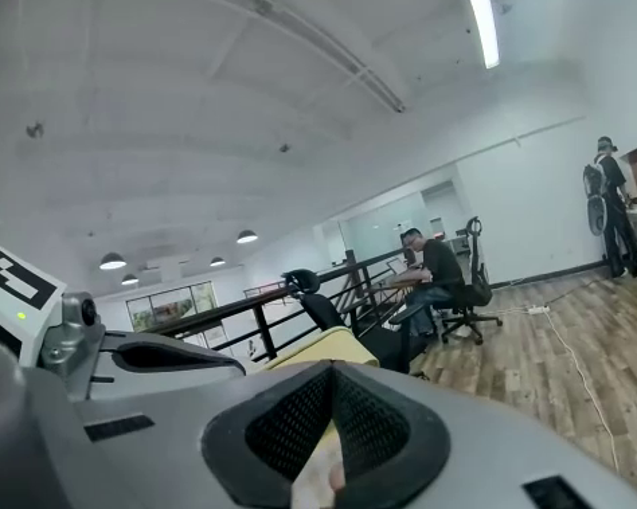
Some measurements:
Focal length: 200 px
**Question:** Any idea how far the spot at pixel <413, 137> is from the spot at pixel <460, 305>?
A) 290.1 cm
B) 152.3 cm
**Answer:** A)

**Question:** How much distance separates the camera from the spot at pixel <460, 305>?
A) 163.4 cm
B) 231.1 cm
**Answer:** A)

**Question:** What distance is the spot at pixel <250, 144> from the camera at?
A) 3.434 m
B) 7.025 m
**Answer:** A)

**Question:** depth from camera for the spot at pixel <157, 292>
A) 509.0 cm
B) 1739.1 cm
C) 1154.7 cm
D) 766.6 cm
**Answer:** A)

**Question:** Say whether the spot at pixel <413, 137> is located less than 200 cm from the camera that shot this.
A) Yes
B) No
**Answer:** B)

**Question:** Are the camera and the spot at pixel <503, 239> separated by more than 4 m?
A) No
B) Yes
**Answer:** A)

